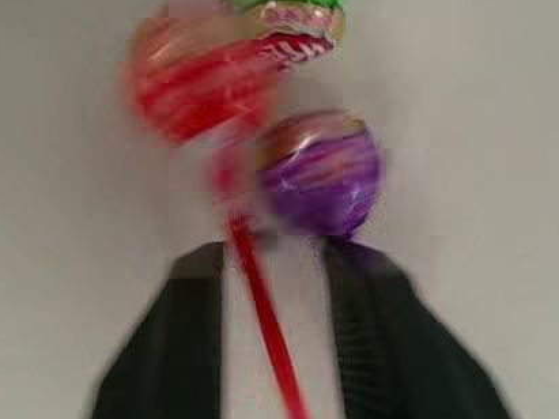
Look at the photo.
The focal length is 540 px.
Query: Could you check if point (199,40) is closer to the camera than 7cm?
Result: No.
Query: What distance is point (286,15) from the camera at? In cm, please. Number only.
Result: 10.4
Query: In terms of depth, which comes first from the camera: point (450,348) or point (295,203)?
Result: point (450,348)
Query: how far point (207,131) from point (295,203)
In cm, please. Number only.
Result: 2.2
